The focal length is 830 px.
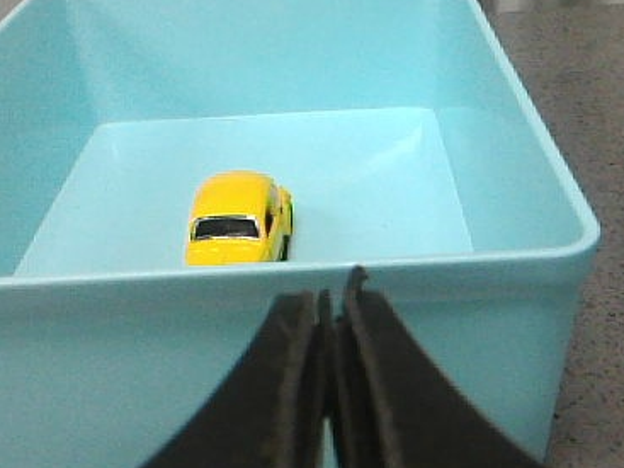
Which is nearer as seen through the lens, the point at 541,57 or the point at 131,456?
the point at 131,456

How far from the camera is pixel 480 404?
10.19 inches

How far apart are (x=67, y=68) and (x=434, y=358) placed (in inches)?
13.01

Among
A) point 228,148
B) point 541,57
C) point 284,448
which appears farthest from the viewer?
point 541,57

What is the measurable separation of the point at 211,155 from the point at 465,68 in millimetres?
165

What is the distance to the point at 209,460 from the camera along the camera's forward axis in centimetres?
7.4

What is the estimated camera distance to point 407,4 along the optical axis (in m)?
0.490

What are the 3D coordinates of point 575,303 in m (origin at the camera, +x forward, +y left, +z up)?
(0.235, -0.074, -0.019)

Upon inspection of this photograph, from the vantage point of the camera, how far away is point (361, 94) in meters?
0.523

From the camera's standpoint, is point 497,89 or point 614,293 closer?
point 497,89

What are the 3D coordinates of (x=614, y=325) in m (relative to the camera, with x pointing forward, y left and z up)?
(0.344, -0.123, -0.037)

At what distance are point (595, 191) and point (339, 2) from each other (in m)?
0.185

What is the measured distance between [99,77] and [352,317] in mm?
447

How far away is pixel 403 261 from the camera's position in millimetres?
222

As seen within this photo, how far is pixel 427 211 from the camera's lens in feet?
1.383

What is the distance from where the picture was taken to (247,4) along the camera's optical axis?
1.614ft

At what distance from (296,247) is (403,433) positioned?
32.8 cm

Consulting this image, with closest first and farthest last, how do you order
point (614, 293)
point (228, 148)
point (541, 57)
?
point (614, 293) → point (228, 148) → point (541, 57)

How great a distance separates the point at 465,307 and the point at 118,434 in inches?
4.49

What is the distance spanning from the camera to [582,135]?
483 mm

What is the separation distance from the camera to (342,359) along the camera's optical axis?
110 millimetres

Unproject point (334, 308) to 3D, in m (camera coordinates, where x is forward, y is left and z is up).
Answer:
(0.230, -0.006, -0.020)

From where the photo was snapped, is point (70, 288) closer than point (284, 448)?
No
